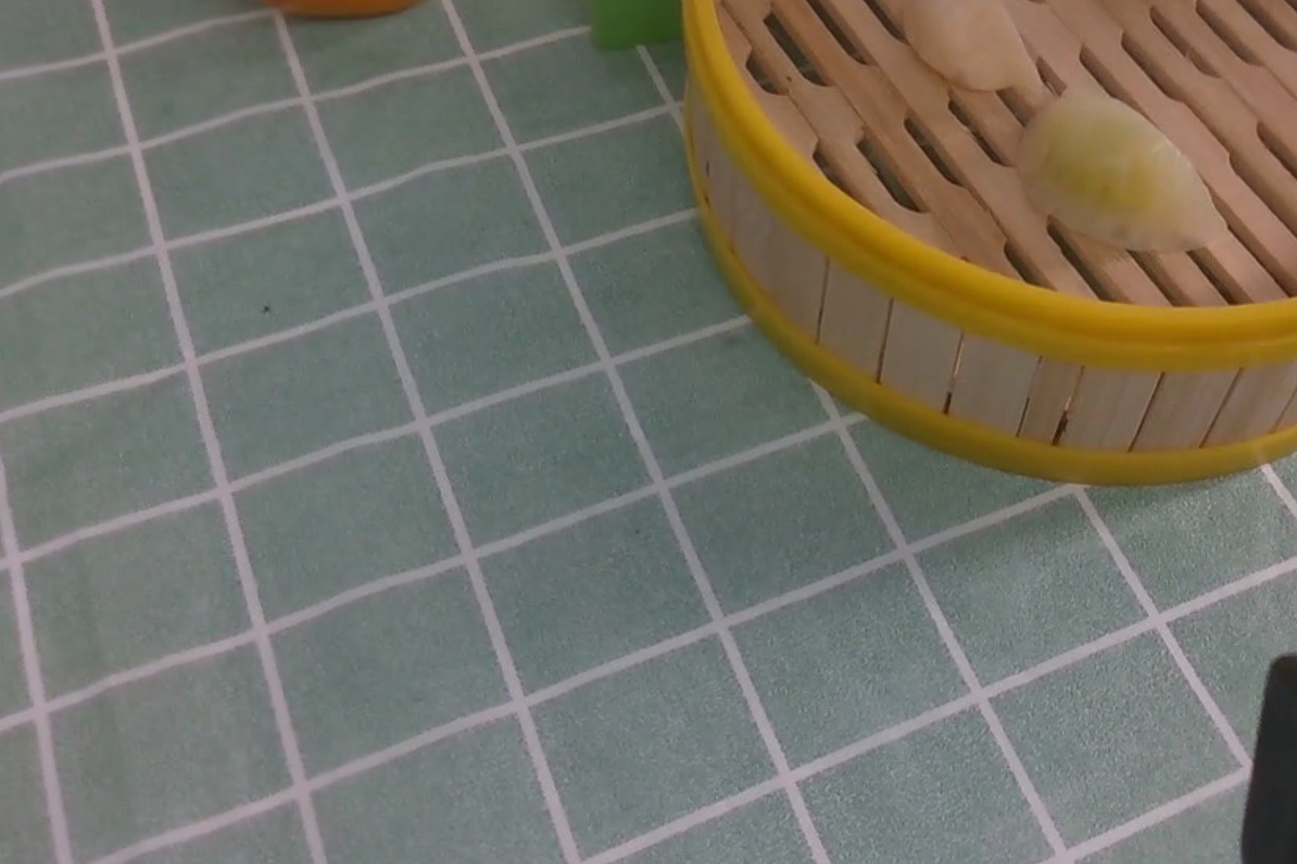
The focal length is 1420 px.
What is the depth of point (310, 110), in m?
0.415
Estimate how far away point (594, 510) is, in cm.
34.8
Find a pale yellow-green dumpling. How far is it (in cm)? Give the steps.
Position in the image: (1108, 178)
Edge pixels: (1027, 130), (1227, 230)
Size in the image = √((1227 - 1027)² + (230 - 130)²) = 224 px
Physical size ≈ 5.8 cm
Depth = focal length · physical size / size in the image = 1420 · 5.8 / 224 = 36.8 cm
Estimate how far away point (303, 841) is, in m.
0.301
